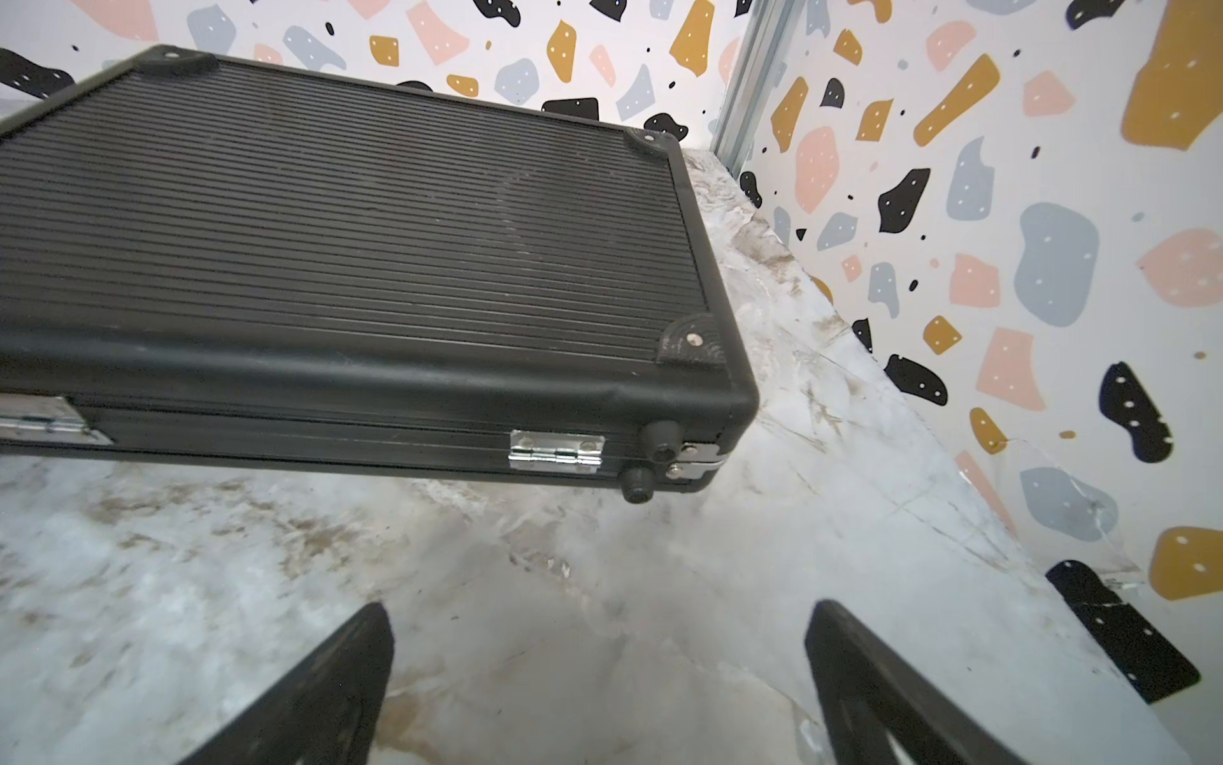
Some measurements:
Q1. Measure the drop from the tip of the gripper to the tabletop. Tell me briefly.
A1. The tool tip's height over the tabletop is 6.0 cm.

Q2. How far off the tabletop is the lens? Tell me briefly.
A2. The lens's height over the tabletop is 16.4 cm.

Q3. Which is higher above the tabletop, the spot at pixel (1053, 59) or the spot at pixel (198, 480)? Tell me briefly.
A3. The one that's higher is the spot at pixel (1053, 59).

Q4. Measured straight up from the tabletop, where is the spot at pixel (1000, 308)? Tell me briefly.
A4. The spot at pixel (1000, 308) is 4.0 cm above the tabletop.

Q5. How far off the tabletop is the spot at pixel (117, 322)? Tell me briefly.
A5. The spot at pixel (117, 322) is 6.1 cm above the tabletop.

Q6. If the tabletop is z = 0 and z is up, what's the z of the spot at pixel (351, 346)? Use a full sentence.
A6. Relative to the tabletop, the height of the spot at pixel (351, 346) is 6.0 cm.

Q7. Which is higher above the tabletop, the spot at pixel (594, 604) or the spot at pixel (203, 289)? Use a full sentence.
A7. Of the spot at pixel (594, 604) and the spot at pixel (203, 289), the spot at pixel (203, 289) is higher.

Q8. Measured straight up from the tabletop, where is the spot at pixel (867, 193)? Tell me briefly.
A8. The spot at pixel (867, 193) is 3.8 cm above the tabletop.

